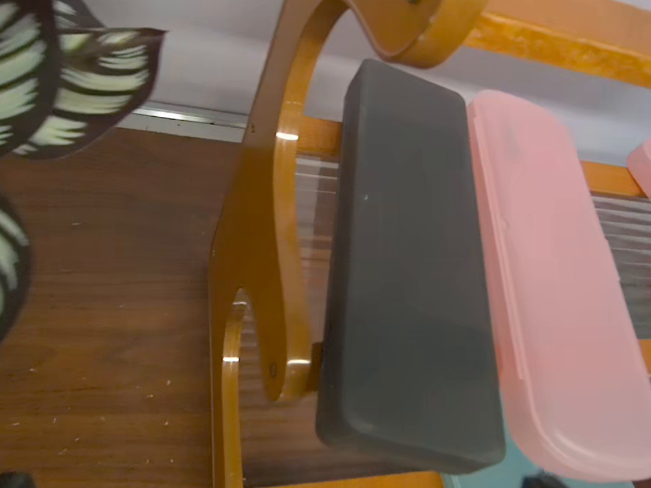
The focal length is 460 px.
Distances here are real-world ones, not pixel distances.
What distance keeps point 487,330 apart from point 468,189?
7.2cm

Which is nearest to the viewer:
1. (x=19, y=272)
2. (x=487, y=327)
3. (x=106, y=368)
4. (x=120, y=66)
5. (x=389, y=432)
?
(x=19, y=272)

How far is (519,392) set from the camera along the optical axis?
21.8cm

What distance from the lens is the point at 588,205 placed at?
11.20 inches

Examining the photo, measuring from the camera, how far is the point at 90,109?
0.137 metres

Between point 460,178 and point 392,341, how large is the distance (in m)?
0.100

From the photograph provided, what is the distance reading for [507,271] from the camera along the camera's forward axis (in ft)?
0.791

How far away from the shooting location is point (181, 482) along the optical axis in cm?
30.1

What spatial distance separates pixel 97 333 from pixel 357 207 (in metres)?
0.220

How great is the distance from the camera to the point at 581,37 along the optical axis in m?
0.112

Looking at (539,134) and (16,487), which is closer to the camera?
(16,487)

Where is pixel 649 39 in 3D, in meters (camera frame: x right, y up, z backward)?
(0.084, 0.051, -0.125)

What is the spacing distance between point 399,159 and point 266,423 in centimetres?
20.1

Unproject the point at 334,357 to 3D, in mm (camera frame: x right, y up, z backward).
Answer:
(3, -41, -184)

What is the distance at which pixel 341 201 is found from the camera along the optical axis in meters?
0.221

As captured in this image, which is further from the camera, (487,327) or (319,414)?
(487,327)

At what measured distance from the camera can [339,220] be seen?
0.217 meters

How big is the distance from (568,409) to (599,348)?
0.037m

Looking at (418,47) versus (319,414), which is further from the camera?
(319,414)

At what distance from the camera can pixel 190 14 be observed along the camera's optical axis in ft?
1.238

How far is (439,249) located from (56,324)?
26.4cm

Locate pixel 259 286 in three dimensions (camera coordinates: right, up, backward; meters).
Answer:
(-0.032, -0.019, -0.220)

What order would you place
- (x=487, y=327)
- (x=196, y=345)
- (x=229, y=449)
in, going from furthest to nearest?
(x=196, y=345) → (x=229, y=449) → (x=487, y=327)
